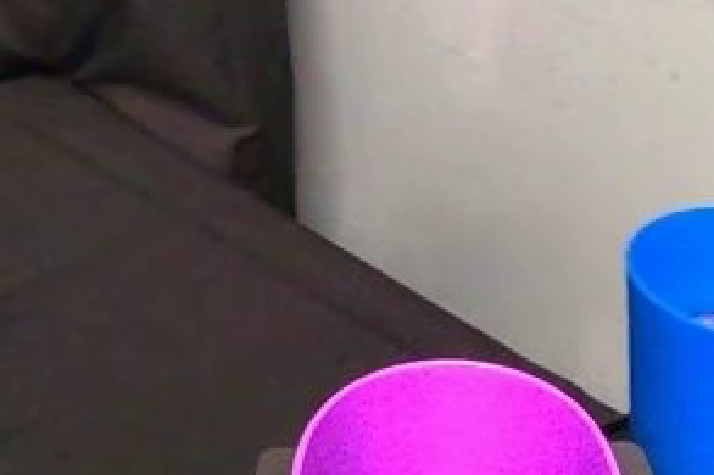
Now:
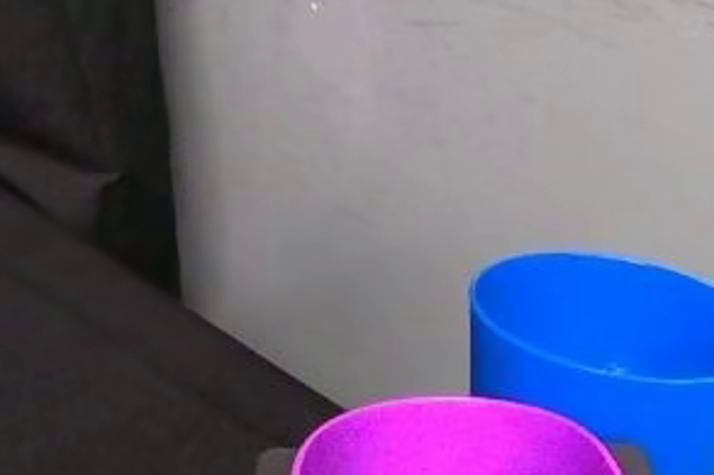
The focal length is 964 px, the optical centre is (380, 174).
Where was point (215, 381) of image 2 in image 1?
[372, 308]
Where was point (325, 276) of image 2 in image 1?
[440, 232]
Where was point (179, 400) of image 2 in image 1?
[341, 324]
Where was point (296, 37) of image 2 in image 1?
[421, 3]
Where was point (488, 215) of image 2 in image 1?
[607, 174]
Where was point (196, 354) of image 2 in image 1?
[352, 285]
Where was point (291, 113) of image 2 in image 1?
[413, 75]
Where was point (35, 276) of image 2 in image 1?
[199, 214]
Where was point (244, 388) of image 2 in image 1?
[399, 316]
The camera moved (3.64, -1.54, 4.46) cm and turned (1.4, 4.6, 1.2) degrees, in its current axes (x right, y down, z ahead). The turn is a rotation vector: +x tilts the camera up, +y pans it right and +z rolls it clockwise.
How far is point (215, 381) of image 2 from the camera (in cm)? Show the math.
Same point in image 1: (372, 308)
Lens distortion: small
Corrected for the turn = (372, 308) rotated by (-1.4, -4.6, -1.2) degrees = (297, 334)
Shift in x = 297 - 215 = 82 px
Pixels from centre = 297 - 380 = -83 px
Depth = (focal length * move right - pixels from centre * move ahead) / shift = (964 * 3.64 - (-83) * 4.46) / 82 = (3508.96 - (-370.18)) / 82 = 3879.14 / 82 = 47.3 cm
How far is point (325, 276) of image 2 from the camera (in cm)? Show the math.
Same point in image 1: (440, 232)
Lens distortion: small
Corrected for the turn = (440, 232) rotated by (-1.4, -4.6, -1.2) degrees = (364, 255)
Shift in x = 364 - 325 = 39 px
Pixels from centre = 364 - 380 = -16 px
Depth = (focal length * move right - pixels from centre * move ahead) / shift = (964 * 3.64 - (-16) * 4.46) / 39 = (3508.96 - (-71.36)) / 39 = 3580.32 / 39 = 91.8 cm
